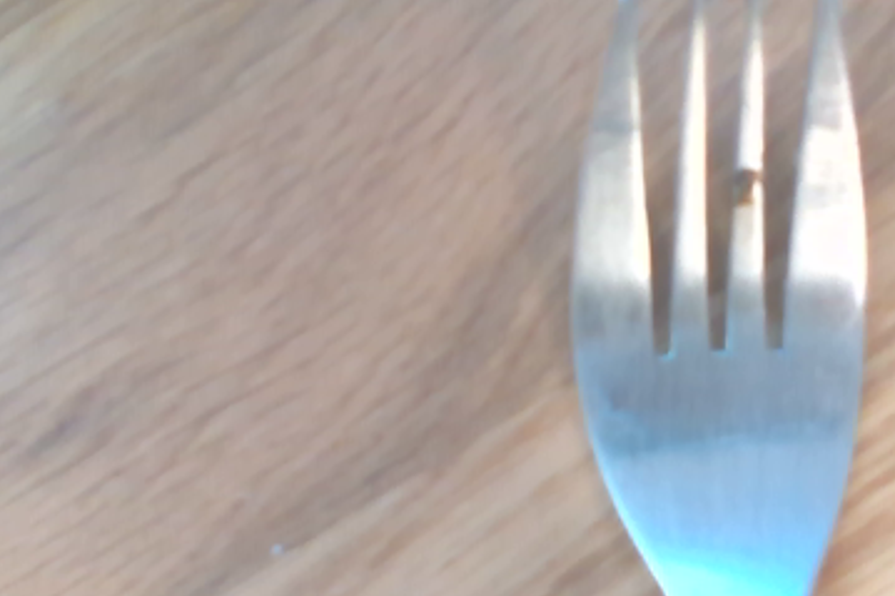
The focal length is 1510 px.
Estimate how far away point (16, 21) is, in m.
0.148
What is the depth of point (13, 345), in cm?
14.6
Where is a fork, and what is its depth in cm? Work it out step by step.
Position in the image: (721, 442)
Opposite edges: (587, 418), (856, 418)
Span in pixels = 856 - 587 = 269 px
True span: about 2.5 cm
Depth = focal length * true span / span in pixels = 1510 * 2.5 / 269 = 14.0 cm
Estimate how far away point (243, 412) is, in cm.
14.5
